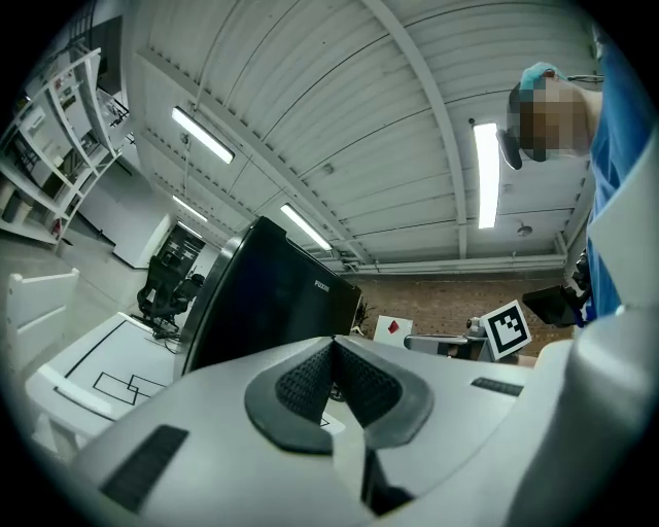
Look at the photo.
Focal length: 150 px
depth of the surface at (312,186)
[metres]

2.25 m

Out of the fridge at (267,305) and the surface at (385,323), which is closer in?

the fridge at (267,305)

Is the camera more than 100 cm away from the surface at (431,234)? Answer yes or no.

yes

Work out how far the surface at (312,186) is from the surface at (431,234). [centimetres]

205 cm

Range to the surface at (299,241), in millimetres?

4038 mm

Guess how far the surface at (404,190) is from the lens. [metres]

1.81 m

